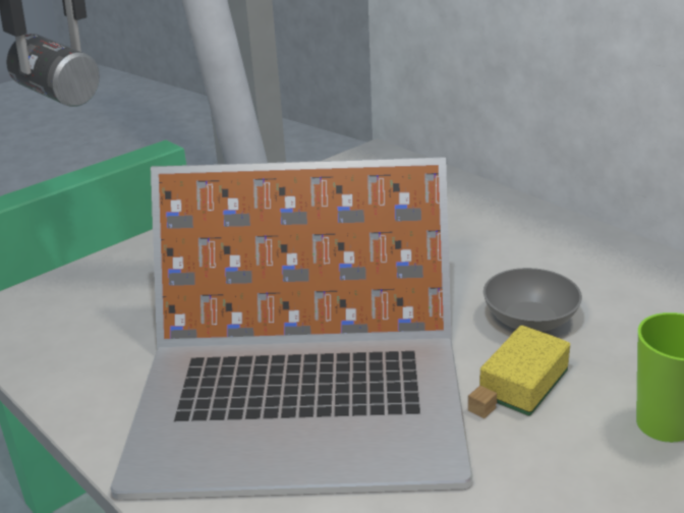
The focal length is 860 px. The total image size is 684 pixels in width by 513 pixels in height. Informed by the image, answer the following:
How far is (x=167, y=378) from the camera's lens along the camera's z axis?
3.260 ft

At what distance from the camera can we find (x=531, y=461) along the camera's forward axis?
86.5 centimetres

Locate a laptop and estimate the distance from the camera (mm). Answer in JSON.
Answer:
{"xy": [299, 334], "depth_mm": 1039}

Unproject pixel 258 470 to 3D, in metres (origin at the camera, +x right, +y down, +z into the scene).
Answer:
(-0.083, 0.212, 0.858)

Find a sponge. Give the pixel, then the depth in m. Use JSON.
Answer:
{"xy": [525, 368], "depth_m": 0.930}

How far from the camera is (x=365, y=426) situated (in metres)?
0.905

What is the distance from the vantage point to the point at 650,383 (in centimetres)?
84.9

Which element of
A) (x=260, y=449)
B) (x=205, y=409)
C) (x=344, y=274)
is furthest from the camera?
(x=344, y=274)

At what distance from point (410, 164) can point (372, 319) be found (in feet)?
0.627

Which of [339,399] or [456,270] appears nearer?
[339,399]

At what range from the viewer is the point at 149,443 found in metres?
0.901

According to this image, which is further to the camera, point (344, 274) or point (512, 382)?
point (344, 274)

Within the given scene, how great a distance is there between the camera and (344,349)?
1.023 metres

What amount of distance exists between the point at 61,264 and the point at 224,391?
104.2cm

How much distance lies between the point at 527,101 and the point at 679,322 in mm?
530

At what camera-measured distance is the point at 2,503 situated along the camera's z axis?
2146 millimetres

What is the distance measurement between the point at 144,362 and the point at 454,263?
1.450 ft

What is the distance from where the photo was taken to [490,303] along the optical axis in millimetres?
1045

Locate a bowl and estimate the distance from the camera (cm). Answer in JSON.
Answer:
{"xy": [532, 298], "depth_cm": 110.6}

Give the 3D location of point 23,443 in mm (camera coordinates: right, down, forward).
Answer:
(-718, 422, 1982)
